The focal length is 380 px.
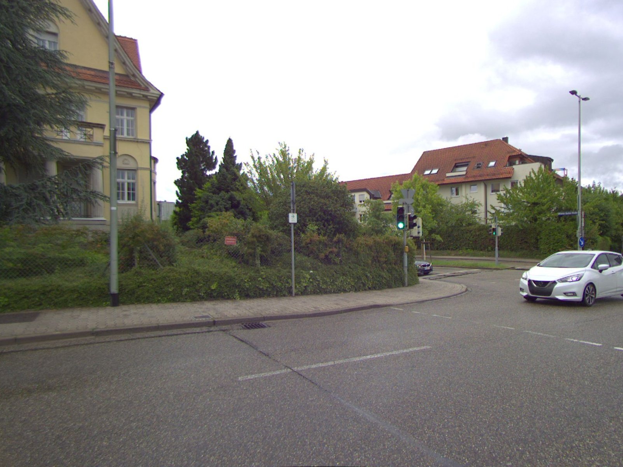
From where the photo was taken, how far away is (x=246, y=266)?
33.4 ft

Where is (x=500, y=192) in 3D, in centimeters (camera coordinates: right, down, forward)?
(1932, -402, 3841)

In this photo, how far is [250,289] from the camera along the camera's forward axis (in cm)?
1002

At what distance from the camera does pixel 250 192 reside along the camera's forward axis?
17.0 meters

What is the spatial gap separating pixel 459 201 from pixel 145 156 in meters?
38.8

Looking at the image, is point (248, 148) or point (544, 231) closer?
point (248, 148)

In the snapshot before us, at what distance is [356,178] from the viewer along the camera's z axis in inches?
2604

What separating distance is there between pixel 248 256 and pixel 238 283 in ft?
2.77

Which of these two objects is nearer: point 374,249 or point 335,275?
point 335,275

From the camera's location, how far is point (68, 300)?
8144mm

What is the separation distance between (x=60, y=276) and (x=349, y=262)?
7730mm

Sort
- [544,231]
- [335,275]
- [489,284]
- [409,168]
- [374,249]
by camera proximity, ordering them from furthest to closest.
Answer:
[409,168] > [544,231] > [489,284] > [374,249] > [335,275]

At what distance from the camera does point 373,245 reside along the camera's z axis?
44.5 ft

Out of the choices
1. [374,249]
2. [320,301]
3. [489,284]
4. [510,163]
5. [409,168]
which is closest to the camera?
[320,301]

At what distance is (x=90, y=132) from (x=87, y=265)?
11.1 m

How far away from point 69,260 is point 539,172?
3958 cm

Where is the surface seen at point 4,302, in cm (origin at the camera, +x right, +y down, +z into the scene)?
(-597, 129, 769)

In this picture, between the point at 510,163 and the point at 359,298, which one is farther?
the point at 510,163

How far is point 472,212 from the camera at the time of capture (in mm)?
46768

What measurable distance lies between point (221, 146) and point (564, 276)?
16381 millimetres

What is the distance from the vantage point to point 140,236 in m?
8.92

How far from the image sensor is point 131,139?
832 inches

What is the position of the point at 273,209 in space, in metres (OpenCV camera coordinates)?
(-1.27, -0.77, 13.12)
